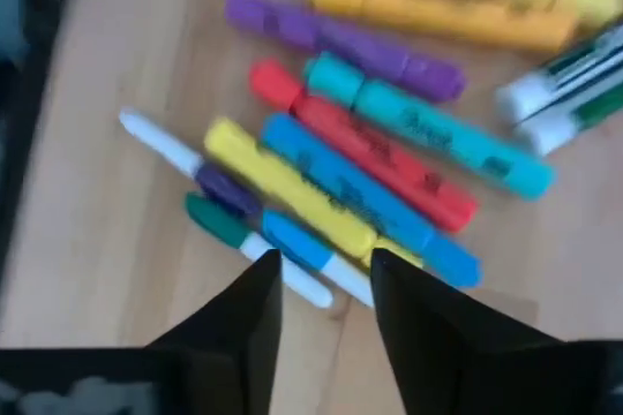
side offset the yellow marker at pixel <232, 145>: left 1.7 inches
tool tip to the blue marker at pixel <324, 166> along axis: 2.9 inches
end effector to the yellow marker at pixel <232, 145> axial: 3.3 inches
